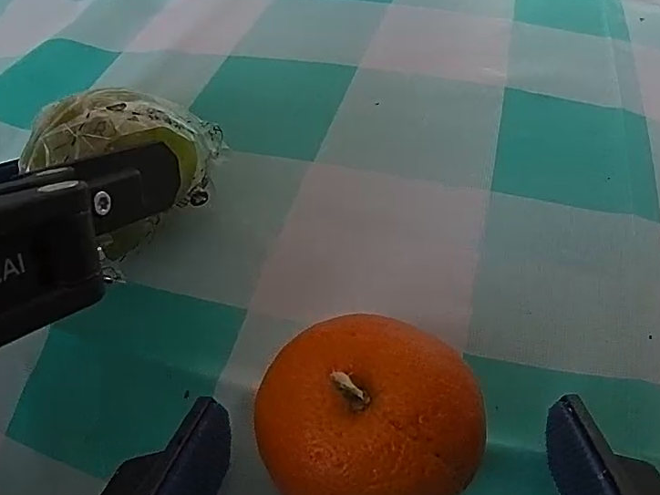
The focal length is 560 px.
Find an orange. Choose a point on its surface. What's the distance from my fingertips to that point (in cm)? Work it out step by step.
Where the fingertips would meet: at (394, 420), depth: about 12.9 cm
Orange: at (367, 411), depth: about 9.4 cm
Ahead = object depth - fingertip depth = 9.4 - 12.9 = -3.5 cm
Right of the fingertips: about -0.5 cm
Down from the fingertips: about -1.2 cm
Distance = sqrt(ahead^2 + right^2 + down^2) = sqrt((-3.5)^2 + (-0.5)^2 + (-1.2)^2) = 3.7 cm
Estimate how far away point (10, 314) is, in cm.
6.7
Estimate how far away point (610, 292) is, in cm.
14.8
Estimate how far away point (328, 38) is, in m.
0.222
